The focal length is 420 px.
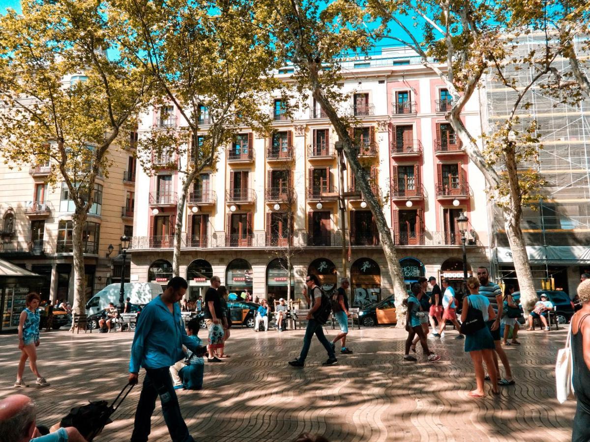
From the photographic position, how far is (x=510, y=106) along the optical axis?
90.3 ft

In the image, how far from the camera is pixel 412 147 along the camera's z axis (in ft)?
102

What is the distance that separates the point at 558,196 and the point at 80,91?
2735 cm

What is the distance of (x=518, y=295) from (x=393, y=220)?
11401 mm

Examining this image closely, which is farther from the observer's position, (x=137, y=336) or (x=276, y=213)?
(x=276, y=213)

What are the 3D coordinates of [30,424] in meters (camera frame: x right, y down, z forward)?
(-1.32, 1.02, 2.13)

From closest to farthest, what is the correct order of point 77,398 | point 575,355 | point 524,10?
1. point 575,355
2. point 77,398
3. point 524,10

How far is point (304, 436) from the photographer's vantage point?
1708mm

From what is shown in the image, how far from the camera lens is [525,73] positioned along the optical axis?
2648 cm

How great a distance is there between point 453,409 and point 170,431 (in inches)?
131

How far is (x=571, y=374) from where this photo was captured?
3166 mm

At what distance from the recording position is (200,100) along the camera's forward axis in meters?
19.1

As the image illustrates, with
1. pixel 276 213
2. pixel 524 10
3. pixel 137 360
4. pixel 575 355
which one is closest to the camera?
pixel 575 355

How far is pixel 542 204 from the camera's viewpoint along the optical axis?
26.5 metres

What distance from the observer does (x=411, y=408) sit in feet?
17.2

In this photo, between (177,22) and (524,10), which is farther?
(177,22)

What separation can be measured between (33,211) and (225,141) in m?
22.1

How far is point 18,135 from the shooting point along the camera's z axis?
19312mm

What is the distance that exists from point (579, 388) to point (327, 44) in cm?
1505

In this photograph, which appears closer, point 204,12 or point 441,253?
point 204,12

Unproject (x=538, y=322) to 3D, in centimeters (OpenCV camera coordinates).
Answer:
(967, 405, 1688)

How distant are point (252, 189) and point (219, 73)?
13.8 metres

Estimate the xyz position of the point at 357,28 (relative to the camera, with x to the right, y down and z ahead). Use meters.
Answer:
(2.50, -7.68, 16.92)
